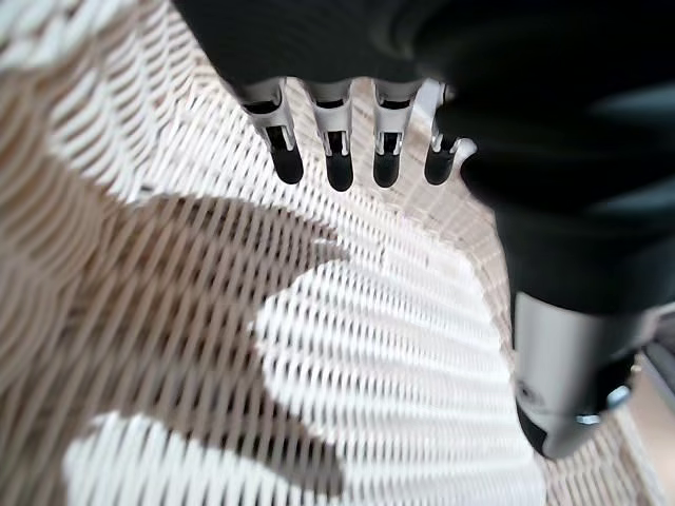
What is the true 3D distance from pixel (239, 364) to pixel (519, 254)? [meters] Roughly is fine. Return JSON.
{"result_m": 0.10}
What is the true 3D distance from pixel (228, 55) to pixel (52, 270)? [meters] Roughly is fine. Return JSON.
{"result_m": 0.08}
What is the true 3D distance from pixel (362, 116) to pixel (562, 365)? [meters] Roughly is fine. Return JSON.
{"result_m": 0.19}
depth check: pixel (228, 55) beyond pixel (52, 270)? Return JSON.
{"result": false}
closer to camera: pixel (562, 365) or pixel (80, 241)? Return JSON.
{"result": "pixel (562, 365)"}
